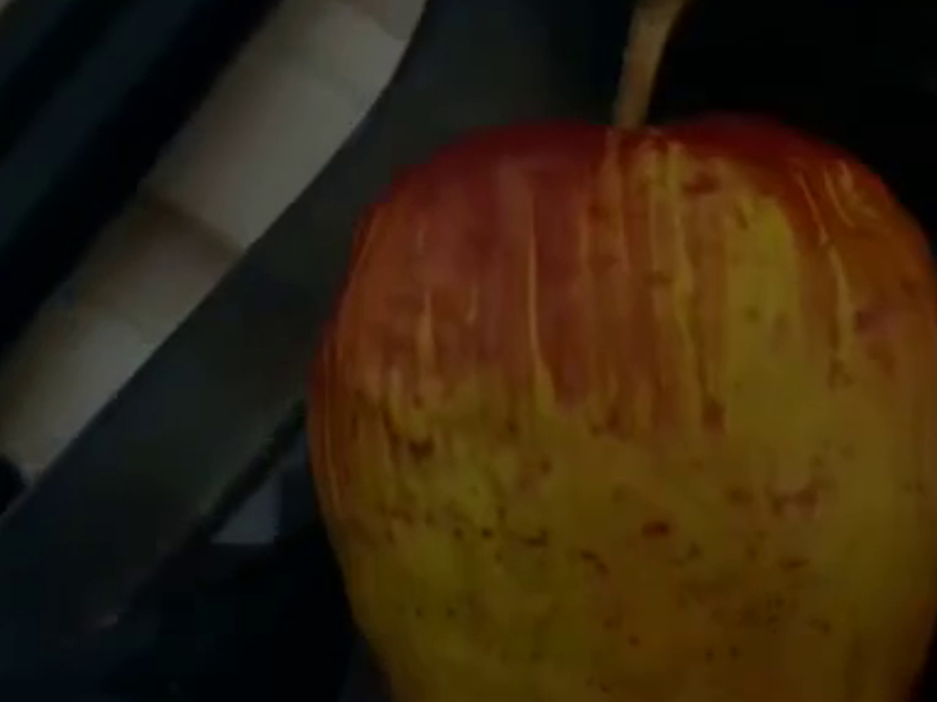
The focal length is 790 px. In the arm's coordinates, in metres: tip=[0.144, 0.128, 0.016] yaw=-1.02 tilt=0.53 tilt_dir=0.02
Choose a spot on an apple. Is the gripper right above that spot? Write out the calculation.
Apple: pixel (637, 468)
Where the gripper would land: (626, 552)
Offset right in the image ≈ -0.015 m
Offset up in the image ≈ 0.010 m
Image right, in the arm's axes = (cos(yaw), sin(yaw)) = (cos(-1.02), sin(-1.02)) = (0.523, -0.852)
Image up, in the arm's axes = (-sin(yaw), cos(yaw)) = (0.852, 0.523)
Move = offset right · image right + offset up · image up = -0.015 · (0.523, -0.852) + 0.010 · (0.852, 0.523) = (0.001, 0.018) m
Target = tip + move = (0.144, 0.128) + (0.001, 0.018) = (0.145, 0.146) m
Distance to move = √(0.001² + 0.018²) = 0.018 m
Lined up (within 0.02 m)? 0.018 < 0.02, so yes
